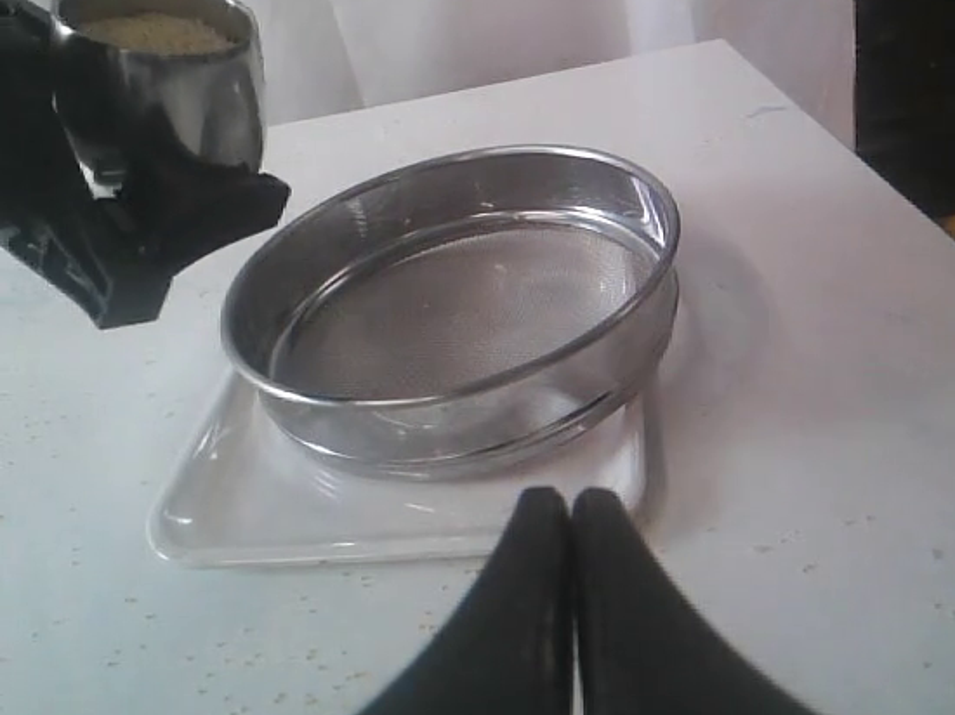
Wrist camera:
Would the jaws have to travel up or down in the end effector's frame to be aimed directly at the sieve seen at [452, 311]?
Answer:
Down
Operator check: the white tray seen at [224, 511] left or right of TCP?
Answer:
Left
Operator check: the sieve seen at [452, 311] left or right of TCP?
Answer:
Left
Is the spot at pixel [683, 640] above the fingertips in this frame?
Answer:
No
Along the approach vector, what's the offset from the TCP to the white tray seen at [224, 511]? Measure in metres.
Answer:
About 0.207 metres
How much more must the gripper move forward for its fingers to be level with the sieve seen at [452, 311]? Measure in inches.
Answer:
About 12.5 inches
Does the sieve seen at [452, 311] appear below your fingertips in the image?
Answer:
No
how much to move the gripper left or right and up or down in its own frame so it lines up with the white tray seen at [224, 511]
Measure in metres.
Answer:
Left by 0.135 metres, then down by 0.121 metres
